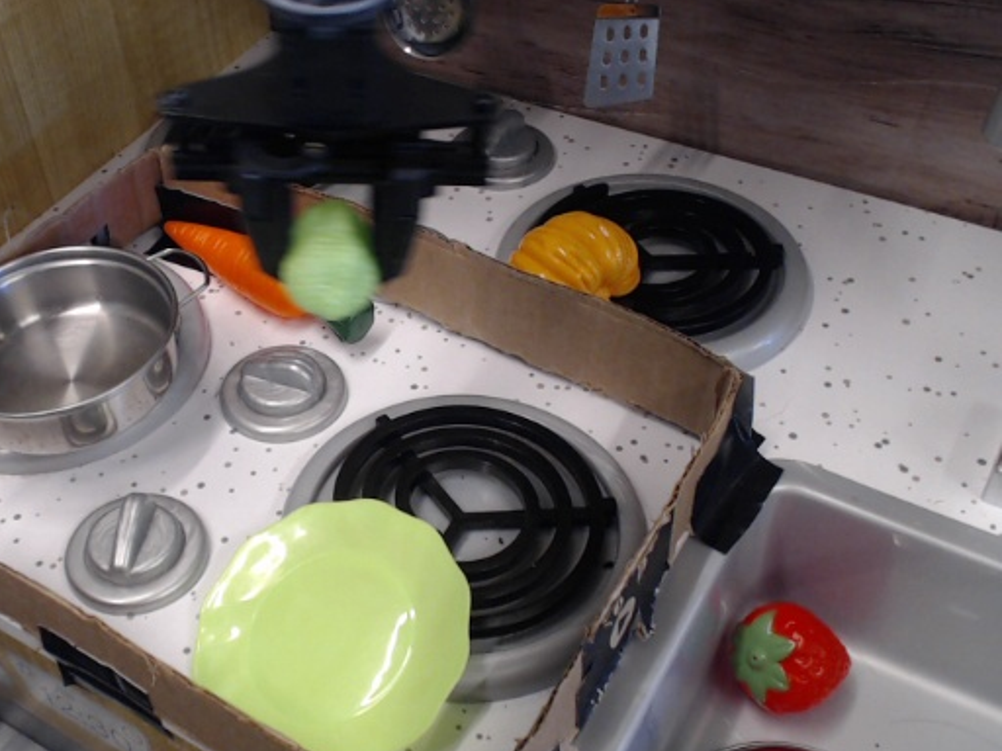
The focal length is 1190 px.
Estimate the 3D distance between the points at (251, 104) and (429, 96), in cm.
5.3
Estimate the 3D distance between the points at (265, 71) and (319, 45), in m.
0.040
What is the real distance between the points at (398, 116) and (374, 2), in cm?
4.4
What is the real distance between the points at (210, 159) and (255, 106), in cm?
2.6
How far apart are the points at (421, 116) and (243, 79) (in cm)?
5.5
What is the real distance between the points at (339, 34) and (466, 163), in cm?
6.4
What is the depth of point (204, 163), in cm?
36.8
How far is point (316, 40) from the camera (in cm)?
32.4
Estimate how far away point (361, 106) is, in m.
0.341
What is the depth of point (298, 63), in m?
0.330
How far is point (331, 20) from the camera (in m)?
0.309
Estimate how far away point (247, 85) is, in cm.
35.6
